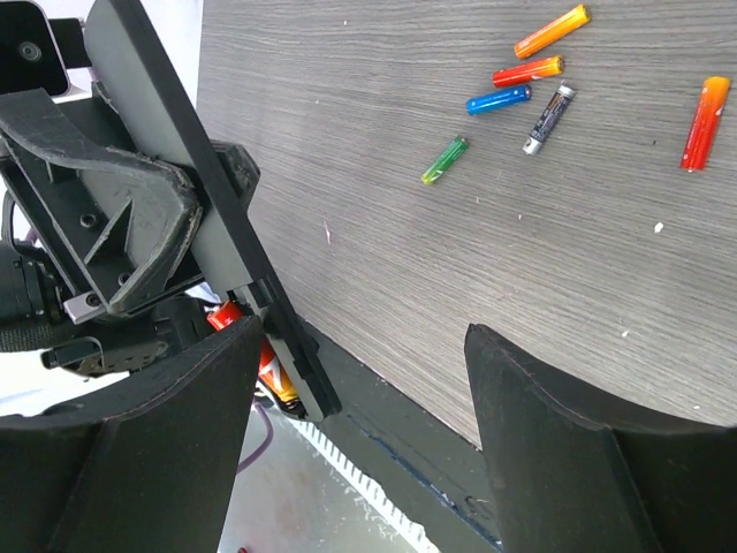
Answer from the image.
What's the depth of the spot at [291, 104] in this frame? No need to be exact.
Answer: 46 centimeters
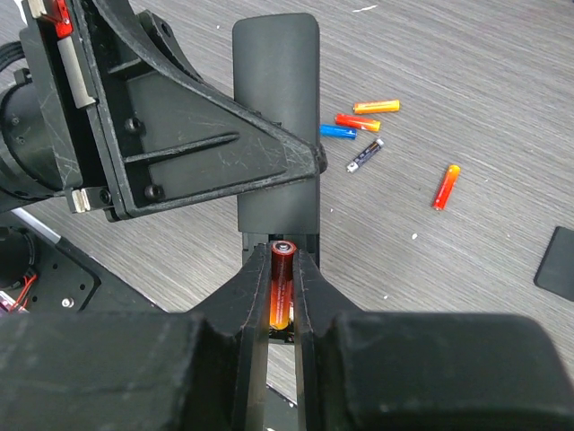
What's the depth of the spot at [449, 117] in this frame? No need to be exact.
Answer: 33 centimeters
